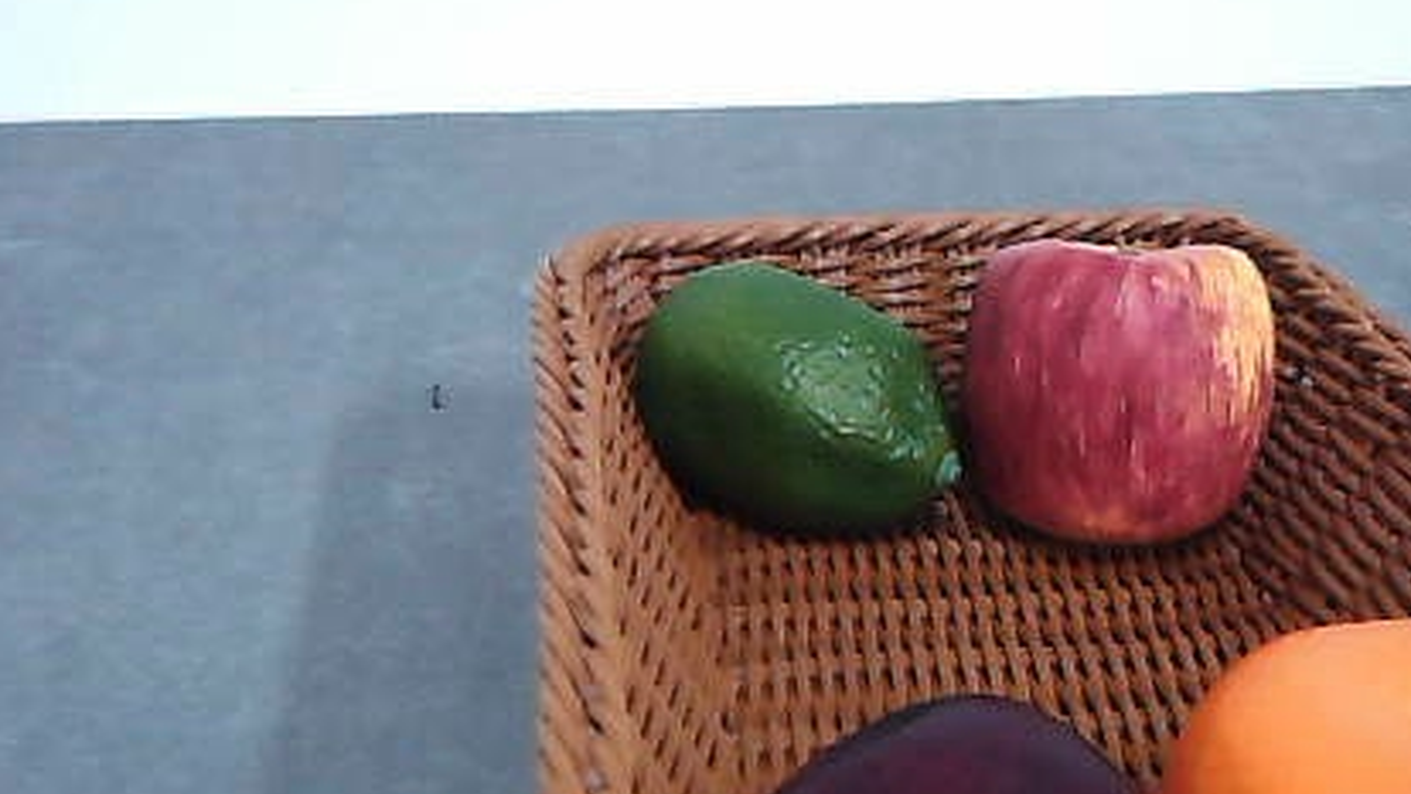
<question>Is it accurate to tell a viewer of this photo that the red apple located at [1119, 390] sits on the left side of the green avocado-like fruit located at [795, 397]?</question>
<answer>no</answer>
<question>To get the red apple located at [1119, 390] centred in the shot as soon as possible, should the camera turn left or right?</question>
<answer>right</answer>
